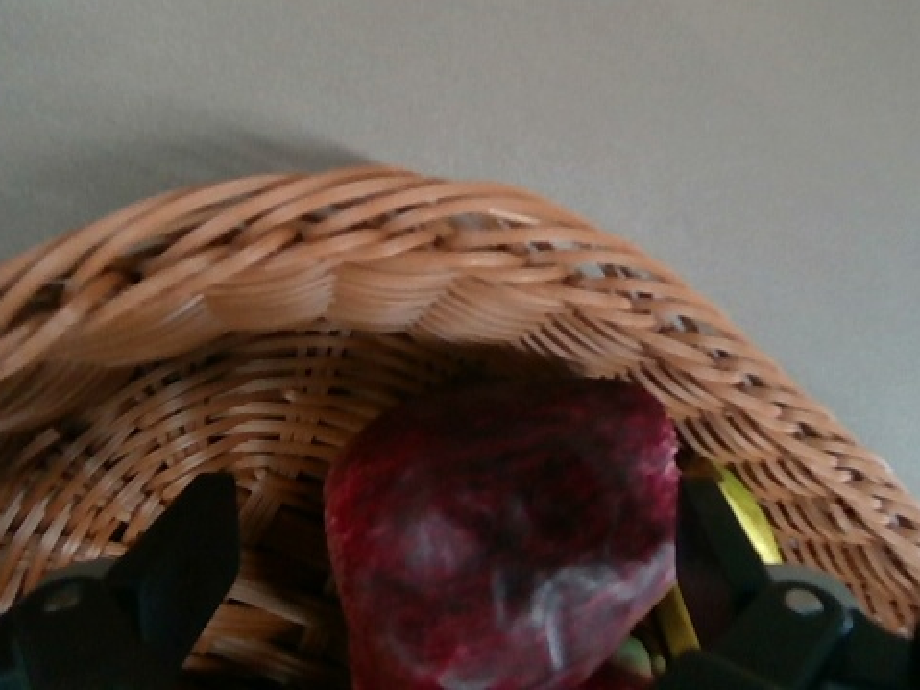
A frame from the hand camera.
How far are the pincers' tips from the wicker basket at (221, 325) (centimetres)?
6.8 centimeters.
